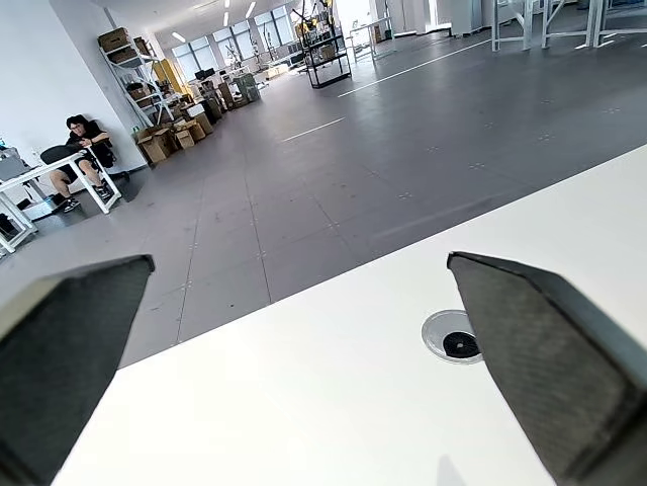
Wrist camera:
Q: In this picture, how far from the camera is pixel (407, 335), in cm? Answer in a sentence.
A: The depth is 30.7 cm.
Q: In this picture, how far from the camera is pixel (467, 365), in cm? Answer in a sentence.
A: The depth is 26.4 cm.
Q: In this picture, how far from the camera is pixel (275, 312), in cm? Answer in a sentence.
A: The depth is 39.1 cm.
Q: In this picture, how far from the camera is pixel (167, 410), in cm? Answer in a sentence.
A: The depth is 32.7 cm.
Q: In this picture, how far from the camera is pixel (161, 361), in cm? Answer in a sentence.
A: The depth is 38.5 cm.
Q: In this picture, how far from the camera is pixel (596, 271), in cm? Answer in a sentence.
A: The depth is 29.9 cm.
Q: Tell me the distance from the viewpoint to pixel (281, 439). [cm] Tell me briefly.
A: Around 26.5 cm.
